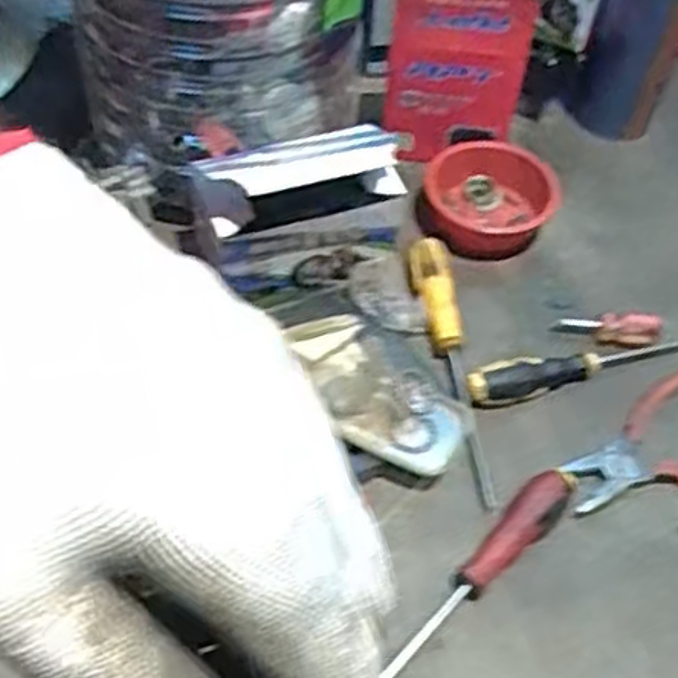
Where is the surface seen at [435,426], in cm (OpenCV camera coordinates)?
(7.3, 6.6, 71.0)

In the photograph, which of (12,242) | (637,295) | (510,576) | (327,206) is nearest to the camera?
(12,242)

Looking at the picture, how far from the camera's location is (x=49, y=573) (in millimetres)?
161

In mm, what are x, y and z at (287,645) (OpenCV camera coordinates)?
(-9, 56, 175)

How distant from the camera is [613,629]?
654mm

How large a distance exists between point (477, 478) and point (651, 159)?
0.43 metres

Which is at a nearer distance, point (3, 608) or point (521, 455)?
point (3, 608)

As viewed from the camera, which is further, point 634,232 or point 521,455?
point 634,232

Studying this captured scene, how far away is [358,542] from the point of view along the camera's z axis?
0.20m

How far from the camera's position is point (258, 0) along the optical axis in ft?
2.24

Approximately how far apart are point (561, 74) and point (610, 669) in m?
0.59

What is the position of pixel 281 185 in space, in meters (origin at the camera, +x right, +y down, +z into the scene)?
(-0.044, -0.118, 0.704)

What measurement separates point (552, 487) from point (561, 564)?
5.3 cm

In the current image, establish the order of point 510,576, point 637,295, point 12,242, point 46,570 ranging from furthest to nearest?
point 637,295, point 510,576, point 12,242, point 46,570

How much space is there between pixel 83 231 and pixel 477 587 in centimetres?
52.2

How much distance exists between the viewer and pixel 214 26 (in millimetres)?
693

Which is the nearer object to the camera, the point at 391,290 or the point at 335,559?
the point at 335,559

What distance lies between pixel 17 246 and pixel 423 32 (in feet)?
2.24

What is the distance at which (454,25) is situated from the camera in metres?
0.80

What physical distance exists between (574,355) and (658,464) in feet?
0.37

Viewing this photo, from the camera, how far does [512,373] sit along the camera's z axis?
0.76 metres

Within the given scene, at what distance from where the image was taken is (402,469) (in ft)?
2.31

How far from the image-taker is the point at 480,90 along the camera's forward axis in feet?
2.83
